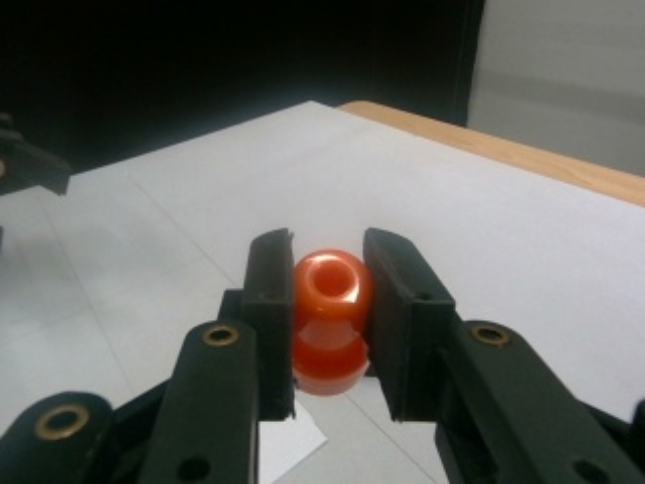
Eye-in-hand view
| small orange-red stamp (x, y) | (329, 319) |
